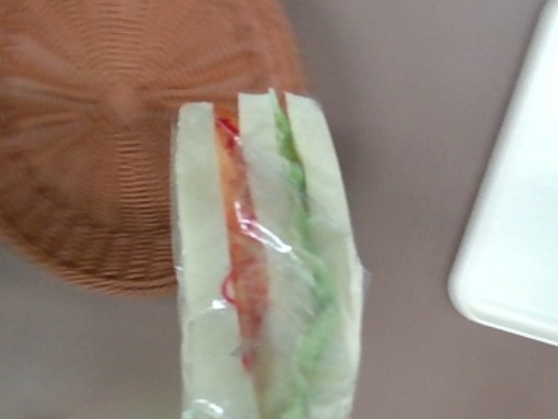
[request] How do the sandwich located at column 269, row 306 and the spot at column 56, row 2 compare, which is closer to the camera?
[reply] the sandwich located at column 269, row 306
[request] How do the spot at column 484, row 233 and the spot at column 115, row 220 compare, which is closer to the camera?
[reply] the spot at column 484, row 233
[request] What depth would a depth sensor at the camera report for the spot at column 452, row 102?
[reply] about 42.6 centimetres
[request] What depth would a depth sensor at the camera report for the spot at column 554, row 117?
[reply] about 40.6 centimetres
